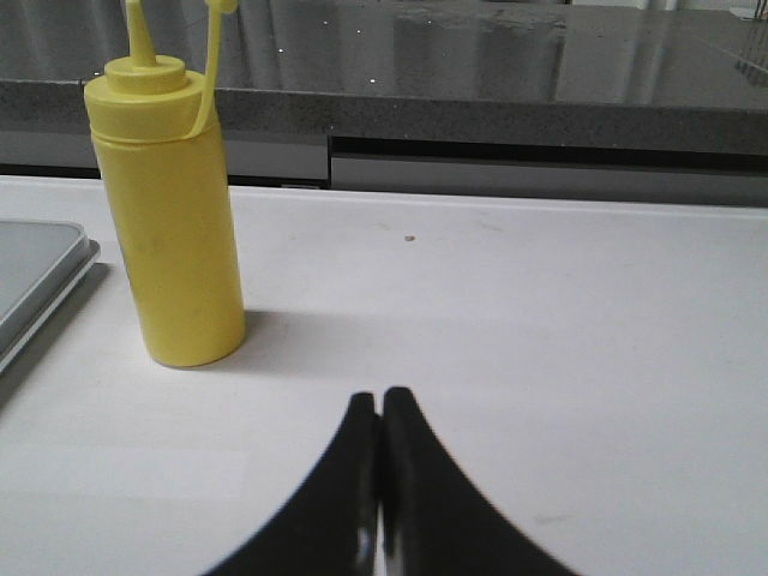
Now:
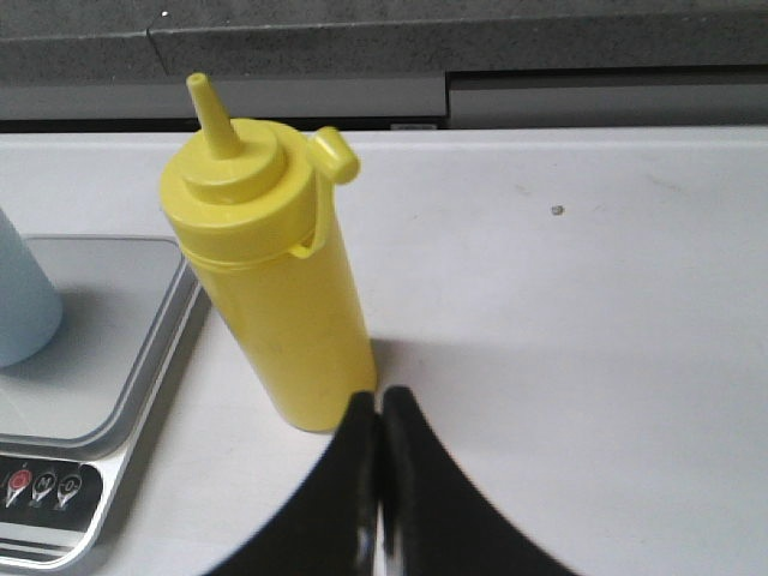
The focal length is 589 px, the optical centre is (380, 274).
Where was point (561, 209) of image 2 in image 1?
[412, 238]
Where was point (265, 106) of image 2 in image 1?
hidden
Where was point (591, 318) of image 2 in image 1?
[429, 301]
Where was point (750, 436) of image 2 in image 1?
[542, 369]
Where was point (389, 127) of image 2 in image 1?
[280, 186]
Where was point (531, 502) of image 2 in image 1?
hidden
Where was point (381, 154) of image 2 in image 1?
[270, 200]
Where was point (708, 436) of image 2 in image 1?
[511, 369]
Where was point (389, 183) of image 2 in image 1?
[275, 216]
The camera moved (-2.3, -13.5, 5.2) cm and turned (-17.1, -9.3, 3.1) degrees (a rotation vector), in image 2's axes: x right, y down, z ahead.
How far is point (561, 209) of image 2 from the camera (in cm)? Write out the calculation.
In image 1: (412, 238)
Lens distortion: small
Without the rotation = (412, 238) rotated by (17.1, 9.3, -3.1) degrees = (509, 45)
Shift in y = 45 - 209 = -164 px
Pixels from centre = 45 - 274 = -229 px
Depth = (focal length · move down - pixels from centre · move ahead) / shift = (589 · (-13.5) - (-229) · 5.2) / (-164) = (-7951.5 - (-1190.8)) / (-164) = -6760.7 / (-164) = 41.2 cm
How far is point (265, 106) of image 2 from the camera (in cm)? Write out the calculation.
In image 1: hidden, so can't triangulate
Depth ≈ 50.5 cm
